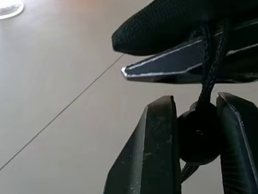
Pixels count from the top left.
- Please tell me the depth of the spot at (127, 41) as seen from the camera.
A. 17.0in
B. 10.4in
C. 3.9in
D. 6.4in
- C. 3.9in
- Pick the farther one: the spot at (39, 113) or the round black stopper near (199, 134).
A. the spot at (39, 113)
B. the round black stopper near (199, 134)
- A. the spot at (39, 113)
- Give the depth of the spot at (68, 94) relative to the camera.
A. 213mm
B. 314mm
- B. 314mm
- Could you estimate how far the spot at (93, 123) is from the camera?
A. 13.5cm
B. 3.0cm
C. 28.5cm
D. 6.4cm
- C. 28.5cm
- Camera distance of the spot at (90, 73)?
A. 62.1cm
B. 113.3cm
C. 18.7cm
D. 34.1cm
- D. 34.1cm
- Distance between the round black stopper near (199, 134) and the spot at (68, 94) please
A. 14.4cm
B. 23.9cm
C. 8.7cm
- B. 23.9cm
